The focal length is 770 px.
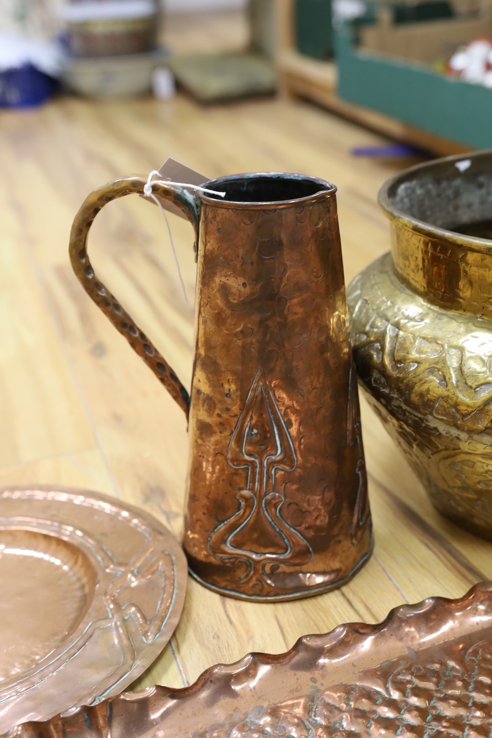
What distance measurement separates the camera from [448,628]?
1.67ft

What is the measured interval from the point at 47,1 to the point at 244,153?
198cm

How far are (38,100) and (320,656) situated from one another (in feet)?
8.09

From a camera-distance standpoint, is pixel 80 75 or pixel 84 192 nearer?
pixel 84 192

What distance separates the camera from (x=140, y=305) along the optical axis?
45.4 inches

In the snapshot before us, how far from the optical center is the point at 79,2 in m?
3.02

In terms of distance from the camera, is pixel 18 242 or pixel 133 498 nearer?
pixel 133 498

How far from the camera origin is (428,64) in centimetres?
158

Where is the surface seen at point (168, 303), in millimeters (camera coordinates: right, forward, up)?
(-116, 1156, 99)

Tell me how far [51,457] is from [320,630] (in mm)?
366

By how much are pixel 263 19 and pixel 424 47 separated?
4.15 ft

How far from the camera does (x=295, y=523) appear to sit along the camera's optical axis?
55 cm

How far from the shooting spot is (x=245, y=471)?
54cm

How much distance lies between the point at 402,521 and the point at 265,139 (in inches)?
58.9

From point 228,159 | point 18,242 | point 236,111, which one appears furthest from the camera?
point 236,111

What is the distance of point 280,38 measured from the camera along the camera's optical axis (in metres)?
2.32

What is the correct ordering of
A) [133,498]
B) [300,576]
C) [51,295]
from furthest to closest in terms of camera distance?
1. [51,295]
2. [133,498]
3. [300,576]

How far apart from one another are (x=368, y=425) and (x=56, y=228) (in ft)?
2.98

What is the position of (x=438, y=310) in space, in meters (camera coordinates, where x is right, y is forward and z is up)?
(0.14, 0.54, 0.04)

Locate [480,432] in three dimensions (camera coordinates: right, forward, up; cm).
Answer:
(16, 51, -4)

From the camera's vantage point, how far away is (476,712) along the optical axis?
45 centimetres

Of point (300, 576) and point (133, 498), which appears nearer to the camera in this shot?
point (300, 576)

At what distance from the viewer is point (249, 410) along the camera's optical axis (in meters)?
0.53
